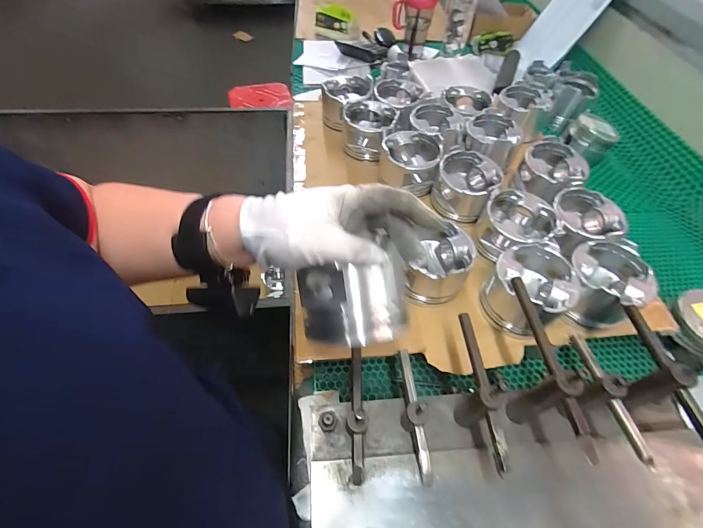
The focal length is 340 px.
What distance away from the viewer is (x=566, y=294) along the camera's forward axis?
1.359 feet

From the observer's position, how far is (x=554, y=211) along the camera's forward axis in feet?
1.632

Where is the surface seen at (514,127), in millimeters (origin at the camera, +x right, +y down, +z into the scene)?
(303, -254, 626)

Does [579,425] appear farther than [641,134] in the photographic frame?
No

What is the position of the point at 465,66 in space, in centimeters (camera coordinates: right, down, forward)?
(37.8, -65.1, 111.2)

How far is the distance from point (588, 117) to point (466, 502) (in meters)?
0.881

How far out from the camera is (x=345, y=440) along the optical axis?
1.175ft

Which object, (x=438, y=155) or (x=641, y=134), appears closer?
(x=438, y=155)

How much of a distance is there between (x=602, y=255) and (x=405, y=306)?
0.292 metres

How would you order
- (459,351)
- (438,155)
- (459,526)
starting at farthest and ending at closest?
(438,155), (459,351), (459,526)

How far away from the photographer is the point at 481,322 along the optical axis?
47.5 centimetres

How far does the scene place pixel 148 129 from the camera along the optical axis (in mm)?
1206

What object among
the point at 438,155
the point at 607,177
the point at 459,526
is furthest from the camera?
the point at 607,177

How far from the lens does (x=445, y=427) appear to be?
1.214 feet

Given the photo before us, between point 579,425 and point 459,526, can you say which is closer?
point 579,425

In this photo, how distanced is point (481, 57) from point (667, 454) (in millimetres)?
1191

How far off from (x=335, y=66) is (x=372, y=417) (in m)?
1.001

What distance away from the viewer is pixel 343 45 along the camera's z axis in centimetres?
99.3

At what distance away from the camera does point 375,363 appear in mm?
524

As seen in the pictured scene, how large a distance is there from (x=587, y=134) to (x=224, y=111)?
105.2 centimetres

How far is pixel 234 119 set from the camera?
1.164 m

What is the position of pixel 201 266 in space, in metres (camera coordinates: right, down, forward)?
(-0.136, 0.002, 0.305)
